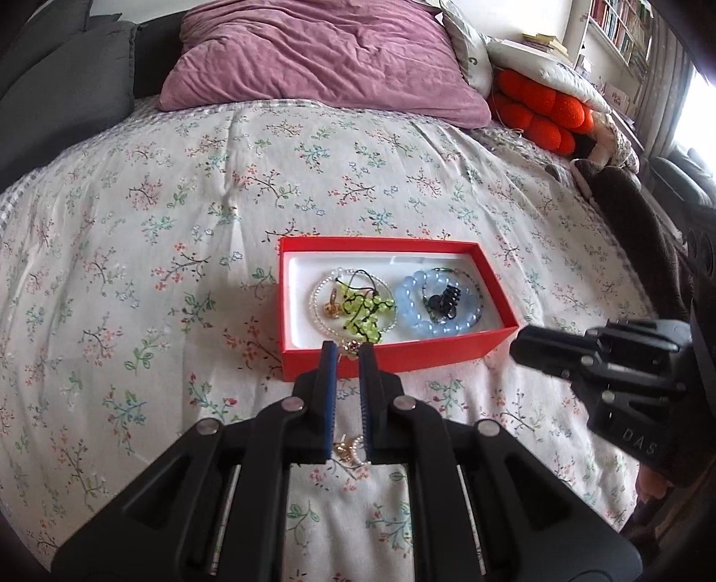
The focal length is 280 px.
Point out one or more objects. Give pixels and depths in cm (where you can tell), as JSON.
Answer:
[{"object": "red box", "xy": [488, 286], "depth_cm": 22.2}, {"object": "blue bead bracelet", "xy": [419, 314]}, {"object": "purple pillow", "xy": [322, 54], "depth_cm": 44.0}, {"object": "small gold earring", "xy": [351, 346]}]

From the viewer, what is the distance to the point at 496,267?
0.299 meters

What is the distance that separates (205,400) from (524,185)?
0.562 metres

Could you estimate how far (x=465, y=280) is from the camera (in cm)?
23.1

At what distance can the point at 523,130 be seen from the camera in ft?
2.073

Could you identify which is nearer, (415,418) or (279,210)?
(415,418)

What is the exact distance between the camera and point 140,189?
266 millimetres

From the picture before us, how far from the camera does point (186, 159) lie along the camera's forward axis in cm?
29.1

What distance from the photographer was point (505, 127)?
26.07 inches

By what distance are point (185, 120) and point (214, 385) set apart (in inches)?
16.67

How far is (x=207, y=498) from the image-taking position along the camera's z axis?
0.147 ft

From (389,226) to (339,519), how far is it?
0.280 m

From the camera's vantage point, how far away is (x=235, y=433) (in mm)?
69

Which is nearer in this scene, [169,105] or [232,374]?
[232,374]

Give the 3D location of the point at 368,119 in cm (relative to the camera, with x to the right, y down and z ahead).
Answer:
(3.9, -28.2, 42.0)

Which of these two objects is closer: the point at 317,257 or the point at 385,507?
the point at 385,507

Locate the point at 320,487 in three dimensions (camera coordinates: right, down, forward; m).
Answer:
(-0.017, 0.136, 0.144)

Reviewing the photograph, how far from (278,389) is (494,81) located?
3.422 ft
